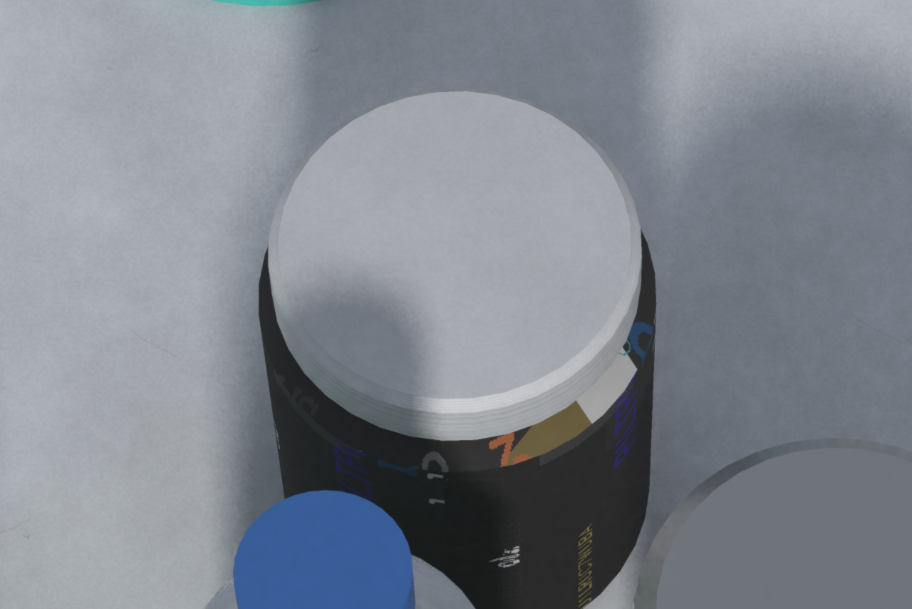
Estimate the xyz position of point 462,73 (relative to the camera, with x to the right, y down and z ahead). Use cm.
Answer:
(0.2, -5.1, 90.7)

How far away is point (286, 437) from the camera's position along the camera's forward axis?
796 mm

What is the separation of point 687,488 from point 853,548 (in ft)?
0.429

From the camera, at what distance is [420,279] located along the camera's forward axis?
760 millimetres

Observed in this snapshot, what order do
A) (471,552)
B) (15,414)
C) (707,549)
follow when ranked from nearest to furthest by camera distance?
(707,549) < (471,552) < (15,414)

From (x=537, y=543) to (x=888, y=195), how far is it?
14.0 cm

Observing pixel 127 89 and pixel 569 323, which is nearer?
pixel 569 323

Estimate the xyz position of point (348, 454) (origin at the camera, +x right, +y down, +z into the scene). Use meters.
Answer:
(-0.020, 0.028, 0.770)

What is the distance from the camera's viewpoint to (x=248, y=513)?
0.856 m

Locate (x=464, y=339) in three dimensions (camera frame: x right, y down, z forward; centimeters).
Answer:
(0.2, 0.6, 75.4)

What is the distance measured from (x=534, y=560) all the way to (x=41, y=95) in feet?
0.585

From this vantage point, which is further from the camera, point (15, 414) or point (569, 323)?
point (15, 414)

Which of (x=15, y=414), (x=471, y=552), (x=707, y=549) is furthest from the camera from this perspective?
(x=15, y=414)

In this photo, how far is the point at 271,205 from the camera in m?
0.892

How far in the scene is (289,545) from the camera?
2.234ft

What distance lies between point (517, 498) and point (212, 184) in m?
0.149

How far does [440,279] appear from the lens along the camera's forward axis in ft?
2.493

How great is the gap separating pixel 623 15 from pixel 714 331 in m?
0.083

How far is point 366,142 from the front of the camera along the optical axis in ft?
2.541

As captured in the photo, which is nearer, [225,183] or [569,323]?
[569,323]

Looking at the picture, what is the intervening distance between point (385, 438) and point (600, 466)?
0.156 ft

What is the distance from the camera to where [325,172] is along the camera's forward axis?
772mm

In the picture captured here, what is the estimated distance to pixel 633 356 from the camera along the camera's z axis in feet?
2.533
